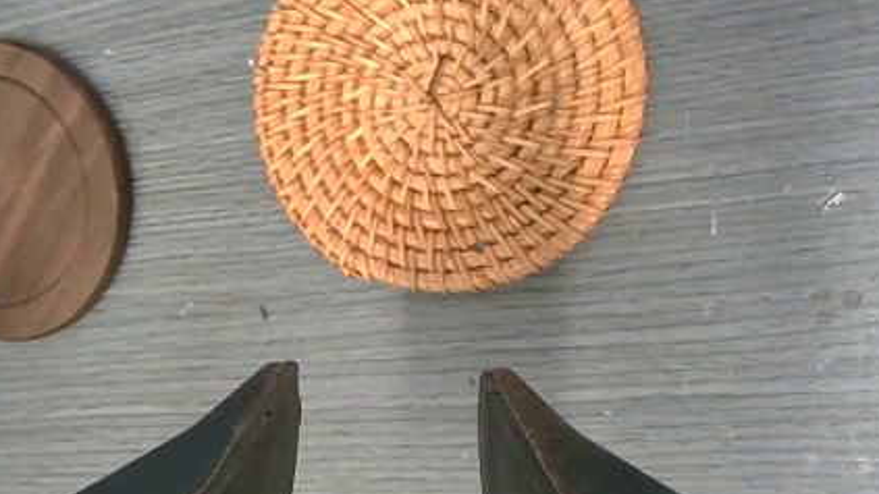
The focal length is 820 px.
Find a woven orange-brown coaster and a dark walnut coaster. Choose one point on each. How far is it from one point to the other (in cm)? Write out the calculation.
Woven orange-brown coaster: at (447, 100), depth ≈ 19.9 cm
Dark walnut coaster: at (5, 167), depth ≈ 24.1 cm
Gap across the image ≈ 12.9 cm
Depth gap = 24.1 − 19.9 = 4.2 cm
Distance = √(gap across the image² + depth gap²) = √(12.9² + 4.2²) = 13.6 cm
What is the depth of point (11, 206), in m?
0.24
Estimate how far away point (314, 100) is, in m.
0.21
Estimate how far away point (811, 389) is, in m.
0.19
